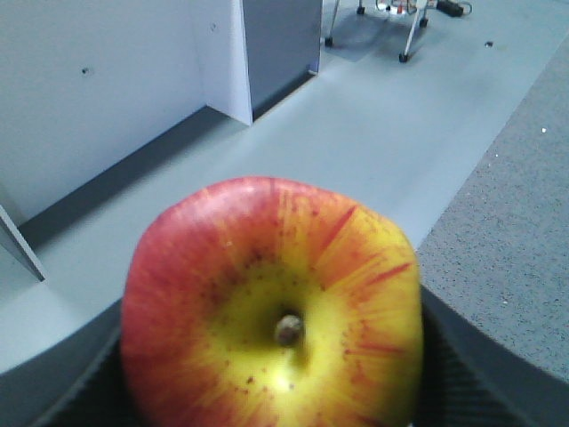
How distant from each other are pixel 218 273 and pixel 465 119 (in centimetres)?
214.6

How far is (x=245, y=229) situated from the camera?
81 millimetres

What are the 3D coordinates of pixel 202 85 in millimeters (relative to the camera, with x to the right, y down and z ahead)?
(-425, -598, 2298)

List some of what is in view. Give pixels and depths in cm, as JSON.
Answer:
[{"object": "apple", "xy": [267, 311], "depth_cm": 7.4}]

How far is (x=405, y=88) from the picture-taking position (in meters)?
2.21

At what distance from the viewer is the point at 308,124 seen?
199.8cm

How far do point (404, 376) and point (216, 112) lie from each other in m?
2.08

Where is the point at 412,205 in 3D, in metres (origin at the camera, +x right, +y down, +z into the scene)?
(0.477, 0.021, 1.636)

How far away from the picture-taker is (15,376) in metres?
0.07

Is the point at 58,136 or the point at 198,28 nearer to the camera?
the point at 58,136

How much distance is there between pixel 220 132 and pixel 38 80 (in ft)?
2.36

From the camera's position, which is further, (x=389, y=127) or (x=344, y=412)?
(x=389, y=127)

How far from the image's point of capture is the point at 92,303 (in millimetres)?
1526

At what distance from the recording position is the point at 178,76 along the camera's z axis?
2.13 metres

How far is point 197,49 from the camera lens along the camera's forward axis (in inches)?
84.58

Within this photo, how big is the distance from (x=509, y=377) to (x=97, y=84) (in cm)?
194.9

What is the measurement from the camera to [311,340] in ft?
0.24

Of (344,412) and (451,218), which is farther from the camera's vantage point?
(451,218)
